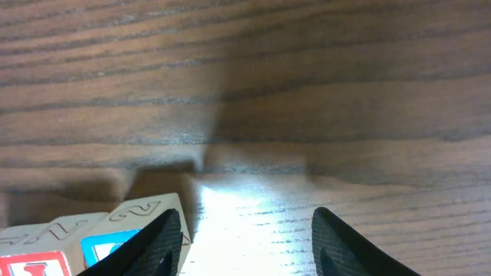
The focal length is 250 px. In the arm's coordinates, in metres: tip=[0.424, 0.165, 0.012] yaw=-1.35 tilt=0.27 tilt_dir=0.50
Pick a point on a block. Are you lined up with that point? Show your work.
Block: at (47, 255)
Going straight down, the gripper lands at: (246, 203)
Gap right in the picture: about -0.075 m
Gap up in the picture: about -0.012 m
Picture right, in the arm's axes = (cos(yaw), sin(yaw)) = (cos(-1.35), sin(-1.35)) = (0.219, -0.976)
Picture up, in the arm's axes = (-sin(yaw), cos(yaw)) = (0.976, 0.219)
Move = gap right * picture right + gap up * picture up = -0.075 * (0.219, -0.976) + (-0.012) * (0.976, 0.219) = (-0.028, 0.071) m
Target = tip + move = (0.424, 0.165) + (-0.028, 0.071) = (0.396, 0.236) m
Length of the move = sqrt((-0.028)^2 + 0.071^2) = 0.076 m
Lined up (within 0.02 m)? 0.076 >= 0.02, so no
